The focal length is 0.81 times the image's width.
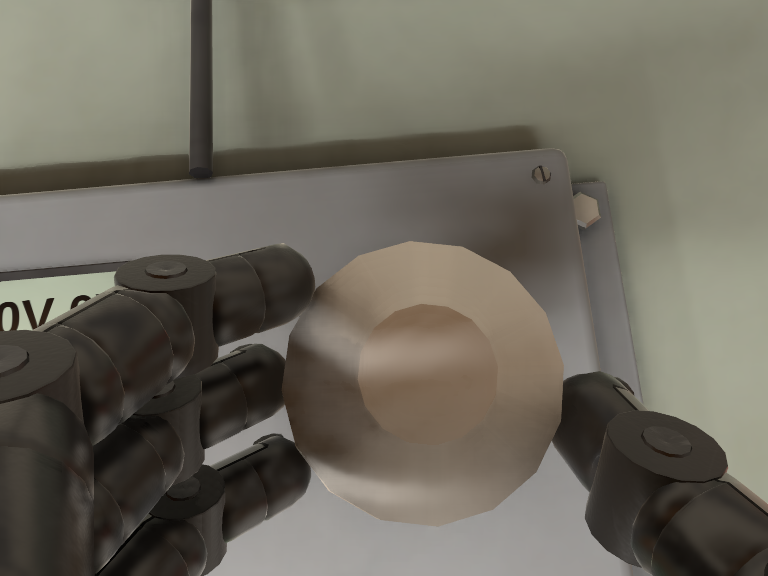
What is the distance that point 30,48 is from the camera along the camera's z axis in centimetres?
29.1

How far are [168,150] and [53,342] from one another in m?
0.220

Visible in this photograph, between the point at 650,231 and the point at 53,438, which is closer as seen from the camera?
the point at 53,438

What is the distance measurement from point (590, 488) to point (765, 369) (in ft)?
0.619

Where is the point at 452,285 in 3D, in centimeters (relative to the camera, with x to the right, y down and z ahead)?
(1.2, 0.0, 11.4)

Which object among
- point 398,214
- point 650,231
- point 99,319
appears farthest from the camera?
point 650,231

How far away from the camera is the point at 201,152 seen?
0.770 ft

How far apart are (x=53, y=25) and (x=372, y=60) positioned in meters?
0.150

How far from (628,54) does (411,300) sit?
0.237 meters

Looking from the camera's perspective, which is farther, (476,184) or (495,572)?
(476,184)

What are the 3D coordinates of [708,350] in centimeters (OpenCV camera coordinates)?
(13.6, 2.6, 26.3)

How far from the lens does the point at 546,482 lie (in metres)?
0.214

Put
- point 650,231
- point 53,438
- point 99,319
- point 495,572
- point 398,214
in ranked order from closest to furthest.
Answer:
1. point 53,438
2. point 99,319
3. point 495,572
4. point 398,214
5. point 650,231

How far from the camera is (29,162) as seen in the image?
0.280 m

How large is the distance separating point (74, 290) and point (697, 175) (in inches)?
10.26

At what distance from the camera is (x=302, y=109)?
0.285 metres

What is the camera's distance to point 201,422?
11.5 centimetres

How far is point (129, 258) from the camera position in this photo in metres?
0.230

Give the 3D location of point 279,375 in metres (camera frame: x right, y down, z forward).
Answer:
(-0.021, 0.018, 0.128)

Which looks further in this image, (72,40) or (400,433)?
(72,40)

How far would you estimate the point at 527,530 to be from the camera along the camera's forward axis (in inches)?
8.31

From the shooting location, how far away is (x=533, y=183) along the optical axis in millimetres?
236

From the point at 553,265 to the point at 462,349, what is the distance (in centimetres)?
13.2
